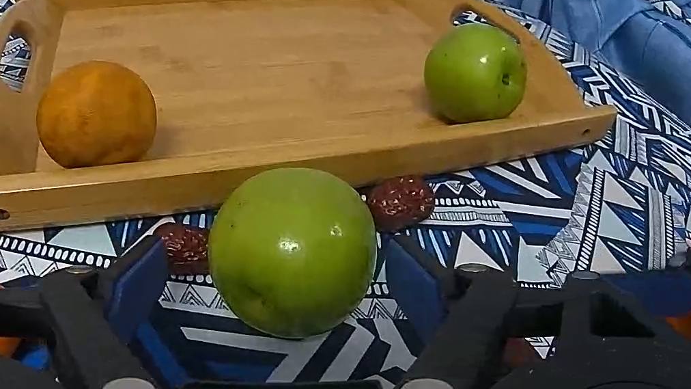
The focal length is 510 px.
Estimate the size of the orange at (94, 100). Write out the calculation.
Actual size ≈ 4.2 cm
Edge pixels: (90, 61), (101, 165)
Size in pixels = √((101 - 90)² + (165 - 61)²) = 105 px
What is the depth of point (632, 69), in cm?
53.8
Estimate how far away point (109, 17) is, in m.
0.37
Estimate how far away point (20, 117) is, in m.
0.23
